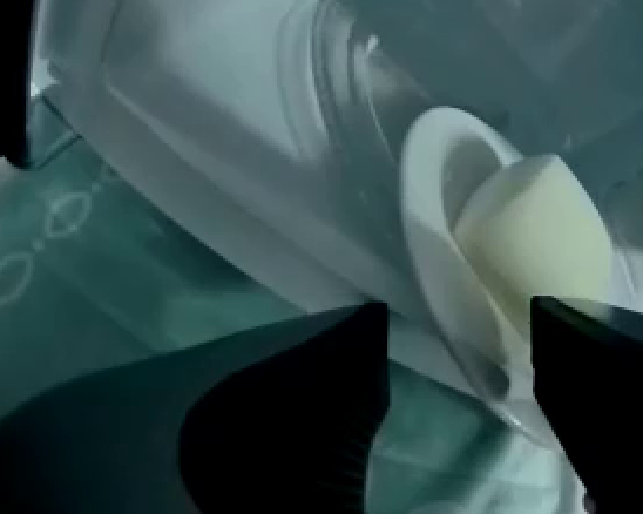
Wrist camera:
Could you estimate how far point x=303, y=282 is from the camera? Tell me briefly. The camera is separated from point x=303, y=282 by 12.3 cm.
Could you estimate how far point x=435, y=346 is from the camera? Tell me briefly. The camera is separated from point x=435, y=346 by 13.7 cm.
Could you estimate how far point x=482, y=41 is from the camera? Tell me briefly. The camera is separated from point x=482, y=41 by 22.9 cm.
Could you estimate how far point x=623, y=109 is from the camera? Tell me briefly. The camera is separated from point x=623, y=109 by 22.1 cm.
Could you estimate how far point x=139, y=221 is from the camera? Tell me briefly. The camera is separated from point x=139, y=221 by 12.3 cm.
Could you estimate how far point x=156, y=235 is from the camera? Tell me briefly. The camera is separated from point x=156, y=235 by 12.6 cm.
